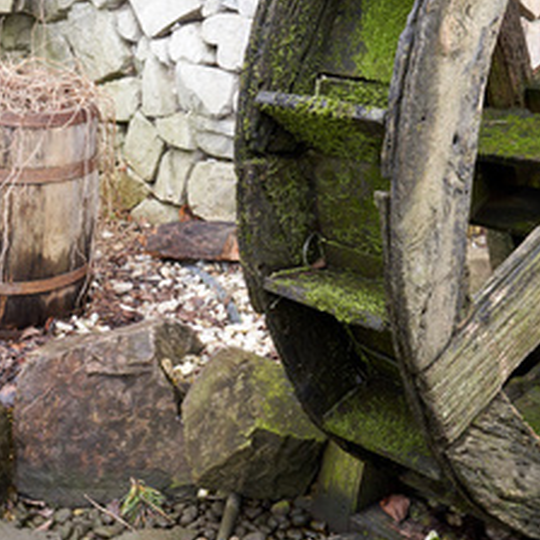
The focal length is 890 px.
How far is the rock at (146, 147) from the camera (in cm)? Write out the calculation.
Endpoints: (152, 121), (133, 174)
Physical span ≈ 30.9 cm
Span in the image = √((152 - 133)² + (174 - 121)²) = 56 px
Distance from the camera = focal length × physical span / span in the image = 890 × 30.9 / 56 = 491.1 cm
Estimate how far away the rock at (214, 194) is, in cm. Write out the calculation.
Endpoints: (211, 159), (211, 220)
Physical span ≈ 31.0 cm
Span in the image = 220 - 159 = 61 px
Distance from the camera = focal length × physical span / span in the image = 890 × 31.0 / 61 = 452.3 cm
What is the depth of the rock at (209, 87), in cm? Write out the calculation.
Endpoints: (175, 89), (237, 89)
Physical span ≈ 30.8 cm
Span in the image = 237 - 175 = 62 px
Distance from the camera = focal length × physical span / span in the image = 890 × 30.8 / 62 = 442.1 cm
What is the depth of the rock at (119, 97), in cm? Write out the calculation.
Endpoints: (121, 77), (121, 123)
Physical span ≈ 25.7 cm
Span in the image = 123 - 77 = 46 px
Distance from the camera = focal length × physical span / span in the image = 890 × 25.7 / 46 = 497.2 cm
